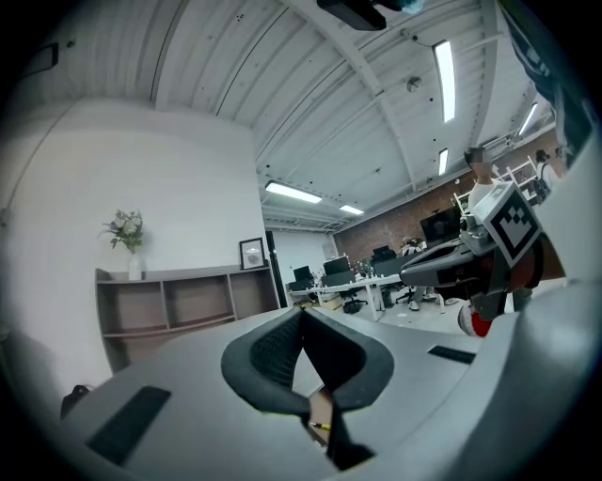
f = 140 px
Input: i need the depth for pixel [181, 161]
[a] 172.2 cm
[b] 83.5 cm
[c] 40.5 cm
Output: b
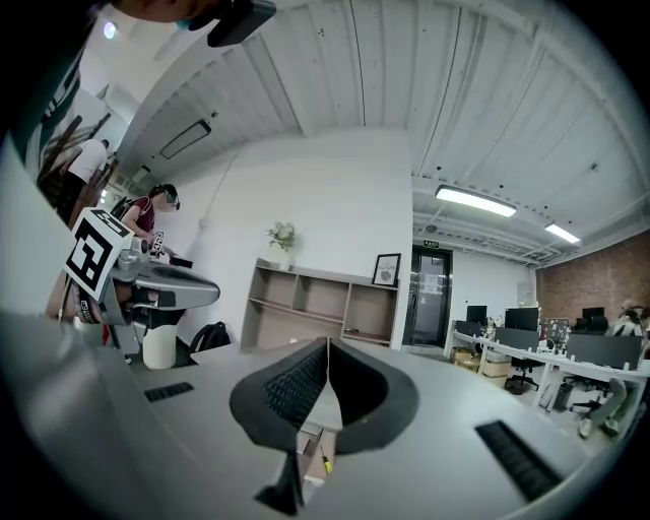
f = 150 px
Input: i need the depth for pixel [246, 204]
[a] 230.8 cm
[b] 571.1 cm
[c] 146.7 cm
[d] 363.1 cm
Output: c
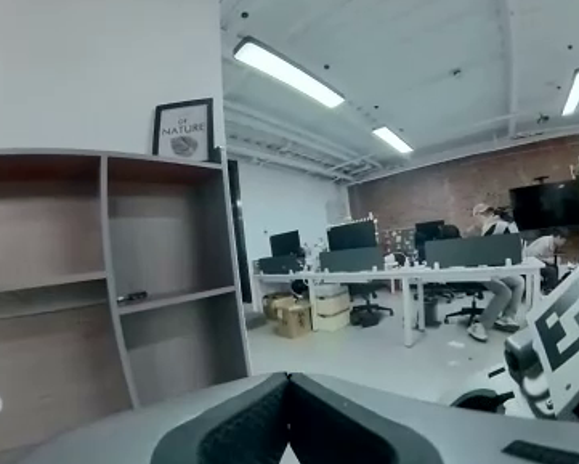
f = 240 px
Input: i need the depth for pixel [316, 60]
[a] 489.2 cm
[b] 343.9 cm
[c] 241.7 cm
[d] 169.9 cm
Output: c
